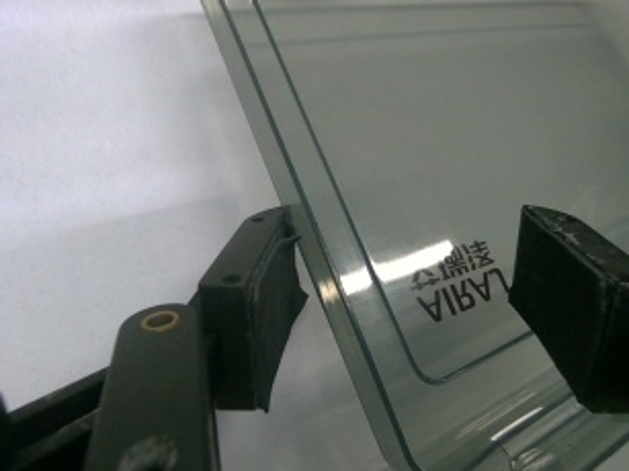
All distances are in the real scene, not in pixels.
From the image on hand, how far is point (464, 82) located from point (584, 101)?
6.2 cm

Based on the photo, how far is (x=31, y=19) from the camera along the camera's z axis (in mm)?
120

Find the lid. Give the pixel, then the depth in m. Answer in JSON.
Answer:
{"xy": [459, 123], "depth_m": 0.148}

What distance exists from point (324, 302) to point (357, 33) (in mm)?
95

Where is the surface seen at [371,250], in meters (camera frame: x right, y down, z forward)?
(0.015, 0.004, 0.112)

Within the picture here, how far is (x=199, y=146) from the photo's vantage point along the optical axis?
0.121 m

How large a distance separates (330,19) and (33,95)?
8.7 centimetres

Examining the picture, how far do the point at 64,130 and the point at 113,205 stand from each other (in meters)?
0.023

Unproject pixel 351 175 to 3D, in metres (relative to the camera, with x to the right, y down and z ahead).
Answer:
(0.010, -0.016, 0.120)

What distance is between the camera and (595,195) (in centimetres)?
15.8

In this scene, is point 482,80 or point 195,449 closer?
point 195,449

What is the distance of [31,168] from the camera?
10.7 cm

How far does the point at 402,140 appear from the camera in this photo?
13.4cm

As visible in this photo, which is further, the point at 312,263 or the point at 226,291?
the point at 312,263

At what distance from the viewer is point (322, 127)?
4.88 inches

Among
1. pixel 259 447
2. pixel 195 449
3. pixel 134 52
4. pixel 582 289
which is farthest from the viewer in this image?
pixel 134 52

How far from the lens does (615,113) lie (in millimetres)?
180

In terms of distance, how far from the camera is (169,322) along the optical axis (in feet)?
0.228
